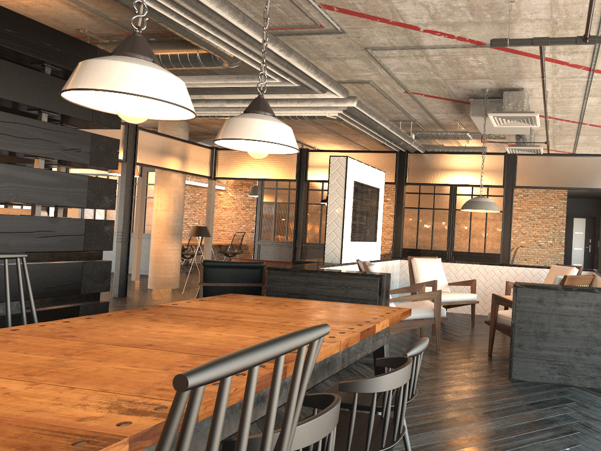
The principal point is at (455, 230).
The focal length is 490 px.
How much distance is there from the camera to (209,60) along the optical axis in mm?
4729

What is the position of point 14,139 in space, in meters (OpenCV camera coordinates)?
(-3.40, -0.70, 3.76)

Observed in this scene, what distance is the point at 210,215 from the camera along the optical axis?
960 cm

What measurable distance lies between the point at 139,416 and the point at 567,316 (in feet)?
11.6

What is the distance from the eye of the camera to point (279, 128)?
2.11 metres

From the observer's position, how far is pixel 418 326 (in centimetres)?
513

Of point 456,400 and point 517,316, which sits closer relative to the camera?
point 456,400

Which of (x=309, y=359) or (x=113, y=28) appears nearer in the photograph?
(x=309, y=359)

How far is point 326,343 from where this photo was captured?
1779mm

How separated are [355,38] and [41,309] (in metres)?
3.61

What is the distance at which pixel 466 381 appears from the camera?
4.08 meters

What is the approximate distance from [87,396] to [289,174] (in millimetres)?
8652

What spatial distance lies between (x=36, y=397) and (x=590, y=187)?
25.9 ft

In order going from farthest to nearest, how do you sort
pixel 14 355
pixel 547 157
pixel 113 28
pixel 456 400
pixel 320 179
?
1. pixel 320 179
2. pixel 547 157
3. pixel 113 28
4. pixel 456 400
5. pixel 14 355

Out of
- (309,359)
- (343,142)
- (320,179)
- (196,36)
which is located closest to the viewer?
(309,359)

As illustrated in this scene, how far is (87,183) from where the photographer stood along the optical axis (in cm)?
436

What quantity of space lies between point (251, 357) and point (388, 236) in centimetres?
1336

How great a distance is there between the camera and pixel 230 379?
24.5 inches

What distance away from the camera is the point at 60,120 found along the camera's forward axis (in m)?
4.45

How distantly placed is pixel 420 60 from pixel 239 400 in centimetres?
465

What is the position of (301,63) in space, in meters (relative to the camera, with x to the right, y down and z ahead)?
(-1.42, -1.53, 4.49)

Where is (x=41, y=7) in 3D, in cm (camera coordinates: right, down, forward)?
(-379, -203, 446)
